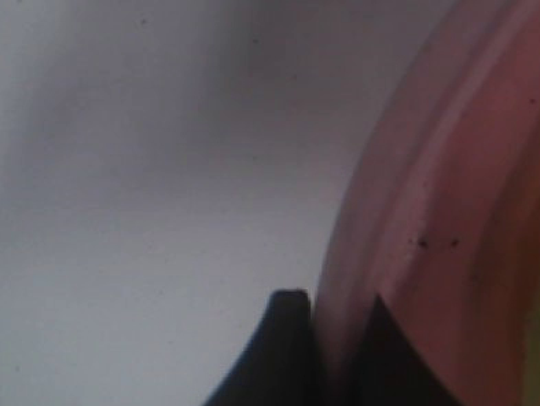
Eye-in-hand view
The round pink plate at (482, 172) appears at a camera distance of 12.1 centimeters.
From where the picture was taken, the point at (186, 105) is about 19.0 centimeters away.
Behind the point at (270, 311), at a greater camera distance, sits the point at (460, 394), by 2.8 centimeters.
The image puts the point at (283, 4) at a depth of 18.6 centimeters.
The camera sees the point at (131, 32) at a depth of 17.8 centimeters.
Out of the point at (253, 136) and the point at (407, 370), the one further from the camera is the point at (253, 136).
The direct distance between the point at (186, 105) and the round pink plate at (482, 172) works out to 9.5 centimeters.
